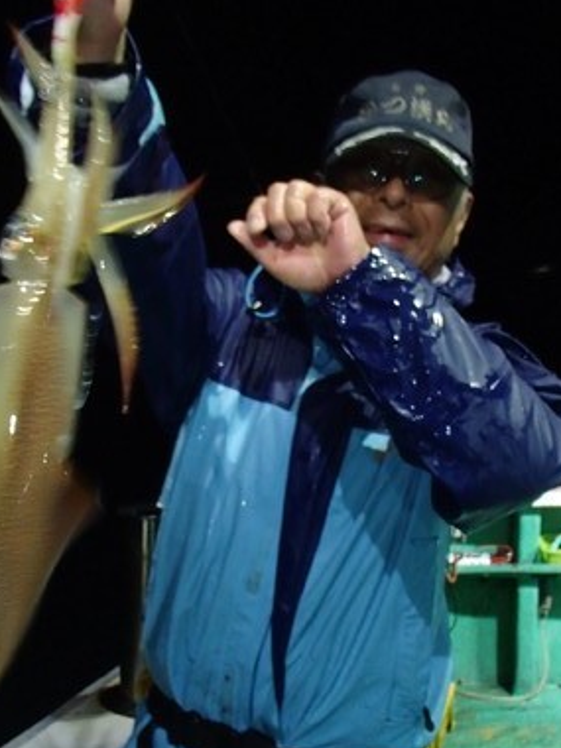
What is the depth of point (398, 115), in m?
0.898
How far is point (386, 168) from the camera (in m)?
0.954
